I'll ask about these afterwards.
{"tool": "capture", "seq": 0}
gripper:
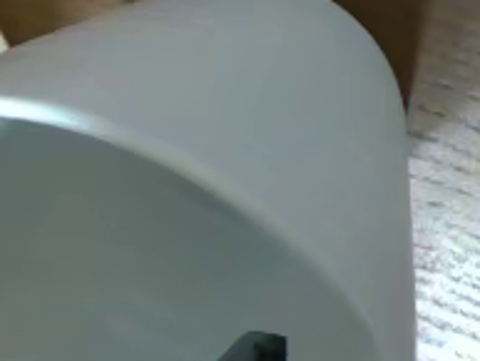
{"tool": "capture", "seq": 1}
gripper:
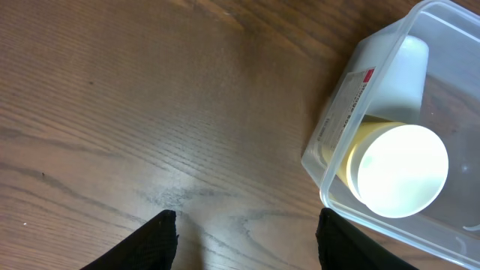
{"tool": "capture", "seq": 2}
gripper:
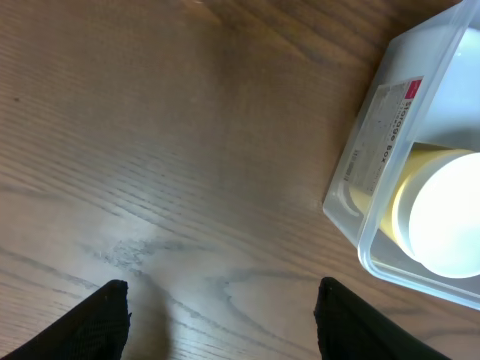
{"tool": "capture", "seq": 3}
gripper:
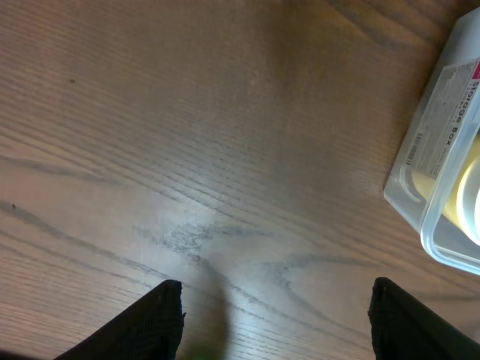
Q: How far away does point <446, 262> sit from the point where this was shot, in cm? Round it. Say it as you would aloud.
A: Nineteen centimetres.
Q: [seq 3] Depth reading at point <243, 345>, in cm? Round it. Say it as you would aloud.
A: Thirty-two centimetres.
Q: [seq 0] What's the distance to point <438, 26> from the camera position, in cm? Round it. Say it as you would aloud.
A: Fourteen centimetres.
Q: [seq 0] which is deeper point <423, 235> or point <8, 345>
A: Point <423, 235>.
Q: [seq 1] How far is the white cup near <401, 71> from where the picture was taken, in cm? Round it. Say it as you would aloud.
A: Twenty-two centimetres.
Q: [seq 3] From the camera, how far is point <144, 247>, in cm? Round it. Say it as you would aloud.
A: Thirty centimetres.
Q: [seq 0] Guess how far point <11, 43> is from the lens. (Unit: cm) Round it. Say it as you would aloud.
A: Seventeen centimetres.
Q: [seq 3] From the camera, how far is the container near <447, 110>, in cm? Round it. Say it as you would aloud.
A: Twenty-one centimetres.
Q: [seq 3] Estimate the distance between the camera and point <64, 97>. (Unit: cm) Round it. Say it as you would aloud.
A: Twenty-seven centimetres.
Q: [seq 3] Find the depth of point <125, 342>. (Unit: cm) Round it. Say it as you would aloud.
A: Six centimetres.
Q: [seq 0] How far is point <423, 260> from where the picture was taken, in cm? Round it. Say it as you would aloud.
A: Seventeen centimetres.
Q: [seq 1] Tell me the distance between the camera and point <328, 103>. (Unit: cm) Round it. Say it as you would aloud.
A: Twenty-nine centimetres.
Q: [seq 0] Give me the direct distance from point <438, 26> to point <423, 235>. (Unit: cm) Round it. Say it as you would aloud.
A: Five centimetres.
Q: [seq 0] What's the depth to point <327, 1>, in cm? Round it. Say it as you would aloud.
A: Fifteen centimetres.
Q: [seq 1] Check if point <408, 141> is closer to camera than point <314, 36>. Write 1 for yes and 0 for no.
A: 1
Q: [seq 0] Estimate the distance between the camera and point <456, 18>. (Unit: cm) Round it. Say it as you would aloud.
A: Fourteen centimetres.
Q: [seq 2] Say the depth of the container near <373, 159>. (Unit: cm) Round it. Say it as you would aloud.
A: Twenty-three centimetres.
